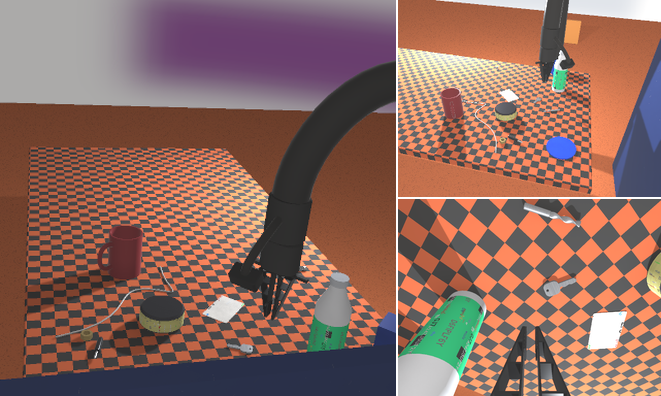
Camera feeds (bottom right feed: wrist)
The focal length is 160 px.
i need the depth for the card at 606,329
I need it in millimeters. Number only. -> 270
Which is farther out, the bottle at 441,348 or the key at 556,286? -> key
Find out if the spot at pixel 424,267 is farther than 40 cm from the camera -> no
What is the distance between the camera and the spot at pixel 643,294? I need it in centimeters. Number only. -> 23.4
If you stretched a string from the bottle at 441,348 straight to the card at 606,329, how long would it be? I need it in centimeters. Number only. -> 24.9
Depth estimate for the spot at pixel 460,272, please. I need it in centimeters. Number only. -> 21.5
